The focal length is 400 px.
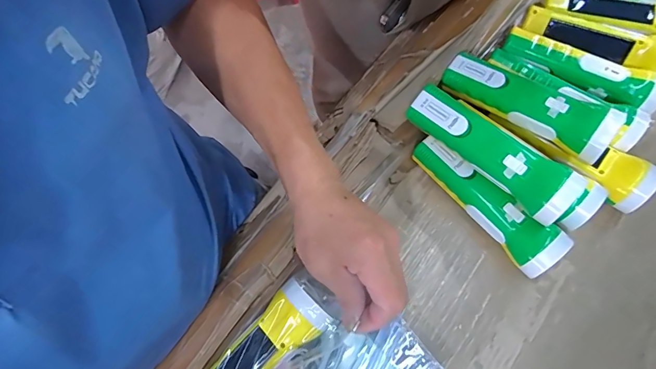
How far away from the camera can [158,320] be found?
0.308 metres

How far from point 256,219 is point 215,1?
213mm

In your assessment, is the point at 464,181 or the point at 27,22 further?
the point at 464,181

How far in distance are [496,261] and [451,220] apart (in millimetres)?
60

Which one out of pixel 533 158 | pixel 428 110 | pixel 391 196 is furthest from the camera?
pixel 391 196

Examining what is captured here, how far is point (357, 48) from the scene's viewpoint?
1.913ft

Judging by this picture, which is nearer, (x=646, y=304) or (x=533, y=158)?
(x=533, y=158)

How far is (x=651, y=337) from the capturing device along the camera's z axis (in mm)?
380

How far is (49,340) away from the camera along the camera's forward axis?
8.99 inches

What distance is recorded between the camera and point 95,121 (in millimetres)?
212

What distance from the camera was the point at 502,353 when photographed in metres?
0.370

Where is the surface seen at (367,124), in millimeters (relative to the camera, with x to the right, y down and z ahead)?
(42, -64, 418)

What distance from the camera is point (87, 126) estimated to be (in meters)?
0.207

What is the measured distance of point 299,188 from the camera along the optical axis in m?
0.313

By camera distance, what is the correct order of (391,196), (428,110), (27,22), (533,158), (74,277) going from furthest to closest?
(391,196) → (428,110) → (533,158) → (74,277) → (27,22)

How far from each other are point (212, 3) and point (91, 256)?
0.710 feet

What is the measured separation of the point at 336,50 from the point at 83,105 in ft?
1.601

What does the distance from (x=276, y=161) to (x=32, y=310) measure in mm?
183

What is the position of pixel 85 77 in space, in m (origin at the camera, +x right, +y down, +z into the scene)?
(-0.122, -0.054, 0.199)

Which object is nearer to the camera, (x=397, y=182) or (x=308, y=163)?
(x=308, y=163)

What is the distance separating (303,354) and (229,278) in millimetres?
102

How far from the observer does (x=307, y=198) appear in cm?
30.9

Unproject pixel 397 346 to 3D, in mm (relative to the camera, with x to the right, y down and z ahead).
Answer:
(62, 146, 355)
